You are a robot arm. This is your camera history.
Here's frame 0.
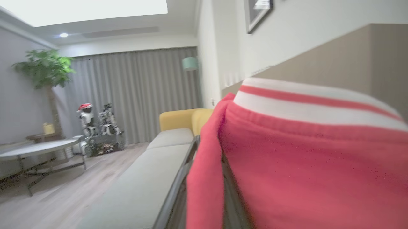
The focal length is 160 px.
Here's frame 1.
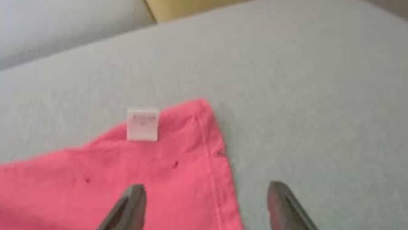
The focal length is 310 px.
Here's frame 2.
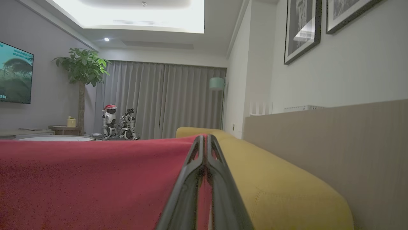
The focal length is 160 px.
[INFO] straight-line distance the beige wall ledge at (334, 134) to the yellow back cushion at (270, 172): 0.26 m
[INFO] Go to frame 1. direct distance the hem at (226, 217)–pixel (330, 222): 0.07 m
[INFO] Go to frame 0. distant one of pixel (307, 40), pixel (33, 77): pixel (33, 77)
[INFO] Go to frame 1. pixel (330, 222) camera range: 0.20 m
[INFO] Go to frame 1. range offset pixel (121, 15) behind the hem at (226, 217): 0.48 m
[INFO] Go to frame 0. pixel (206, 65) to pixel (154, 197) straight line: 2.37 m
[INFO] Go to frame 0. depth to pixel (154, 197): 0.67 m
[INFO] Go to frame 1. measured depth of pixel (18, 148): 0.29 m
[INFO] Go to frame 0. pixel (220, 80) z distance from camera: 1.79 m
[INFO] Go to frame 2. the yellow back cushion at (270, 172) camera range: 0.47 m
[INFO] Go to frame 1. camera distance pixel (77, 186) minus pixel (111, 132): -0.04 m
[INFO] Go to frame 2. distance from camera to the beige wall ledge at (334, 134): 0.50 m
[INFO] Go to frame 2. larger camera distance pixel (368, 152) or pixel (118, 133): pixel (118, 133)
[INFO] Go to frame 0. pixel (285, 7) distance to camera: 0.95 m
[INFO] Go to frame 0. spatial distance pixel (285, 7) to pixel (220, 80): 0.92 m
